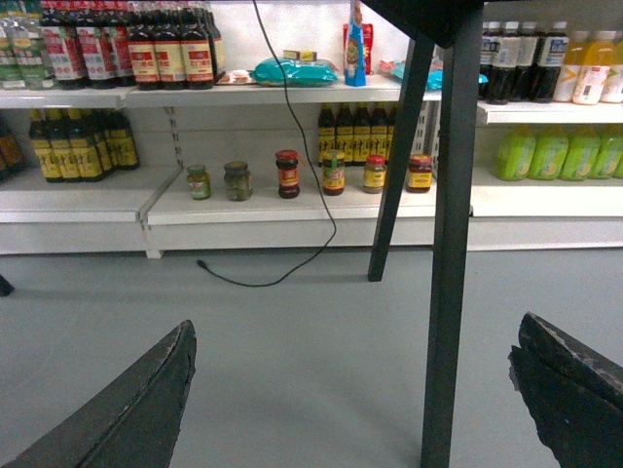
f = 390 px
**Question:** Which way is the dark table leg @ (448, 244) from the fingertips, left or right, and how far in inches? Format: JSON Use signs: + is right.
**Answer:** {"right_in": 6.0}

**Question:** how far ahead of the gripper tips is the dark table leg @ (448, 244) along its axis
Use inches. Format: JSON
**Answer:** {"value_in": 14.4}

